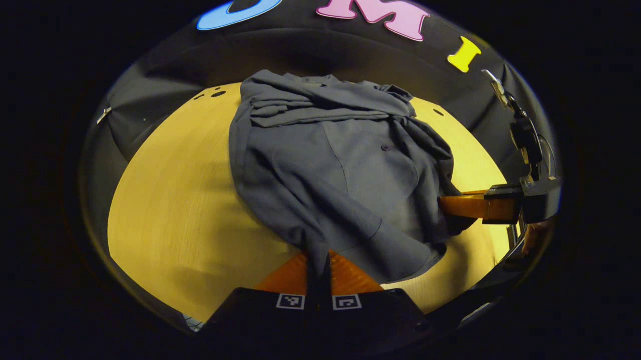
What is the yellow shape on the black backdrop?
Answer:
letter
How far into the scene is point (196, 244), counting from the camera? No need to be exact.
Answer:
13 cm.
ok so point (228, 179) and point (233, 81), which one is further away from the camera in this shot
Answer:
Point (233, 81).
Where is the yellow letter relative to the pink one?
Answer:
to its right
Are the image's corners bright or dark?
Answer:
dark
Tell me how far into the scene the grey button-up shirt at (330, 165) sits, measured from the camera. No need to be exact.
Answer:
21 cm.
I'd like the distance from the camera to point (258, 116). No need to be exact.
Answer:
25 cm.
